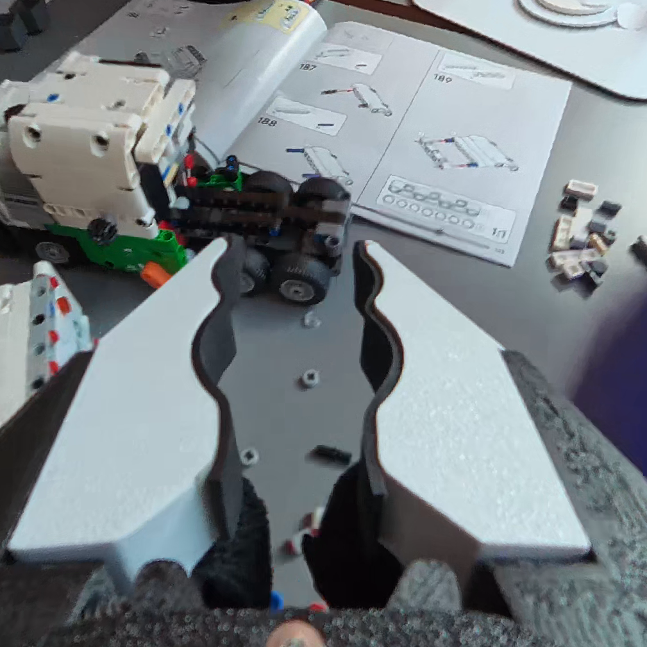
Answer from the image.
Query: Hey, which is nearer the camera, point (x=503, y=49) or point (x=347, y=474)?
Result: Point (x=347, y=474).
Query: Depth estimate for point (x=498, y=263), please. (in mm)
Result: 288 mm.
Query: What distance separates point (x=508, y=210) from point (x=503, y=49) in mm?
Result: 171 mm.
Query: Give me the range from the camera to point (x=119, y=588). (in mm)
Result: 65 mm.
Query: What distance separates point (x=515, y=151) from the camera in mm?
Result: 332 mm.
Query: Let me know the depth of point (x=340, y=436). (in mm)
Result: 240 mm.
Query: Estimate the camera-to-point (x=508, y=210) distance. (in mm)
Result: 307 mm.
